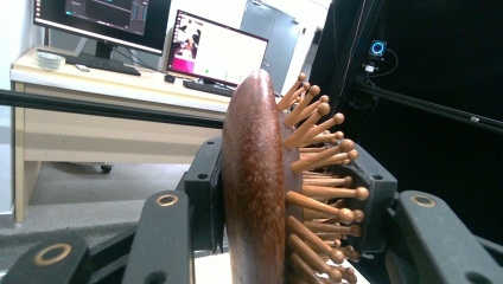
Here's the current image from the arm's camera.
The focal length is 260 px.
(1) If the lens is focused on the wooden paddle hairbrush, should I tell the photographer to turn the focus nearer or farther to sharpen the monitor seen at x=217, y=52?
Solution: farther
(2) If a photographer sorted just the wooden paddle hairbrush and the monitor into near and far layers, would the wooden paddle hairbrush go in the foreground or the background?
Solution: the foreground
